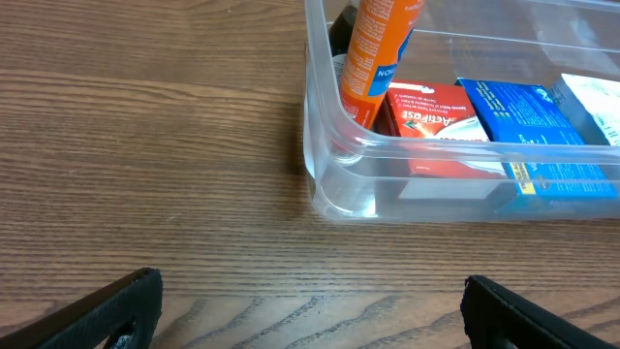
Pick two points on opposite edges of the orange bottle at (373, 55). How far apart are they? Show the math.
Real span ~ 2.7 cm
Edge pixels: (349, 45), (396, 65)
Apparent span = sqrt((396 - 349)**2 + (65 - 45)**2) = 51 px
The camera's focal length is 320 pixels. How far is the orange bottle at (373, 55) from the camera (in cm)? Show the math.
Distance = focal length * real span / apparent span = 320 * 2.7 / 51 = 16.9 cm
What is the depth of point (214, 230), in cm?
19.1
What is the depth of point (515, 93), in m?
0.25
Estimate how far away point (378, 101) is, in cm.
19.0
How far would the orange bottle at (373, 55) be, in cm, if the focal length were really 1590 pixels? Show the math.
Distance = focal length * real span / apparent span = 1590 * 2.7 / 51 = 84.2 cm
